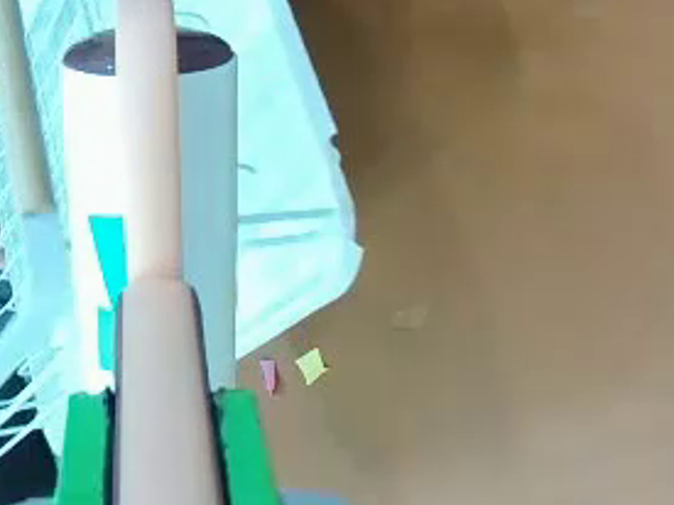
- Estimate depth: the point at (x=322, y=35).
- approx. 54.8 centimetres
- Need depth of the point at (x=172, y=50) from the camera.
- approx. 17.0 centimetres
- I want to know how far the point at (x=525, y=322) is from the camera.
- approx. 46.2 centimetres
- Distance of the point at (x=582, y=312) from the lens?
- approx. 43.1 centimetres
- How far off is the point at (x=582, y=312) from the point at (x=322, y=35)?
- approx. 24.1 centimetres
